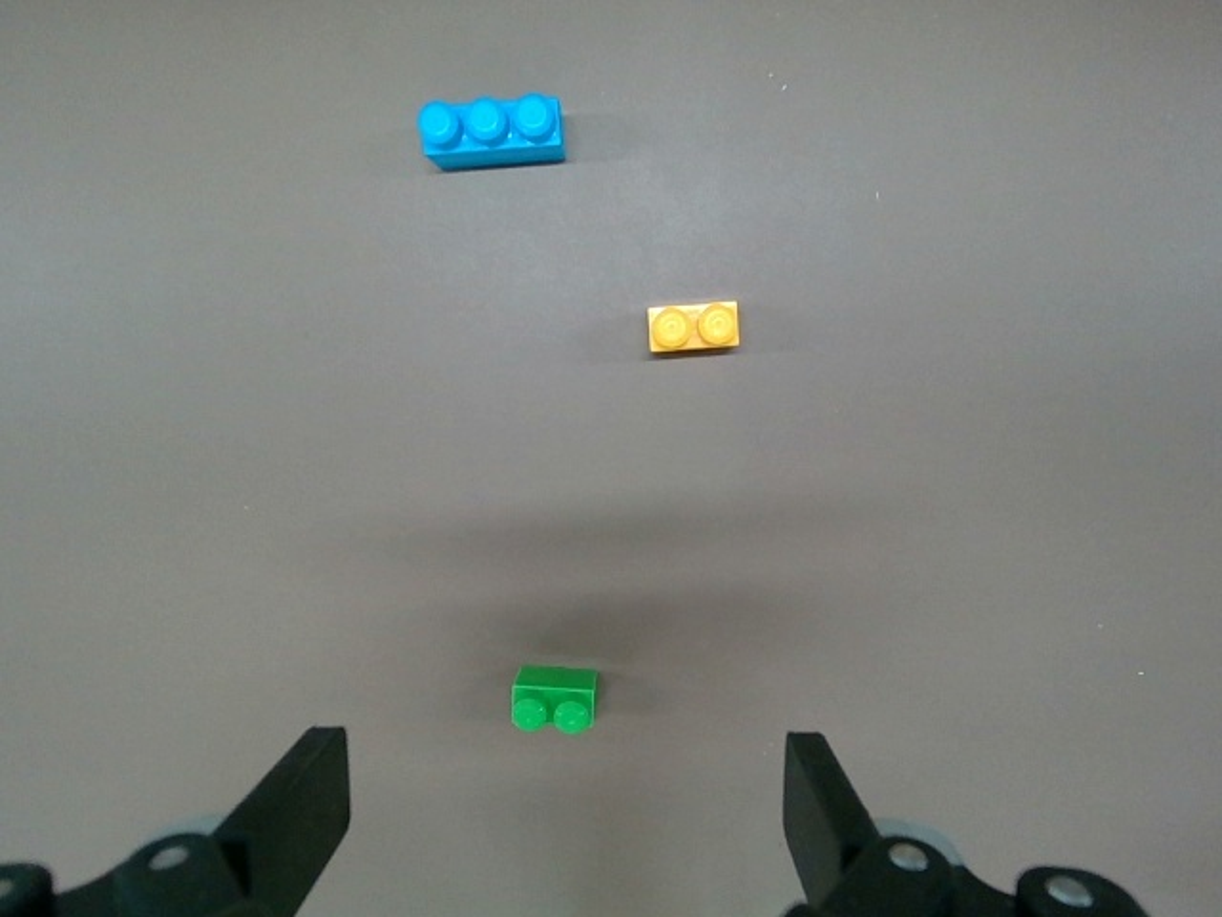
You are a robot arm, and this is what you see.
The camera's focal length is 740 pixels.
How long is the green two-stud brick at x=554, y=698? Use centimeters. 6.6
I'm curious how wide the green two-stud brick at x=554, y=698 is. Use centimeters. 4.6
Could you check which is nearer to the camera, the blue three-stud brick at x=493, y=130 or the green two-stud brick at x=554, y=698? blue three-stud brick
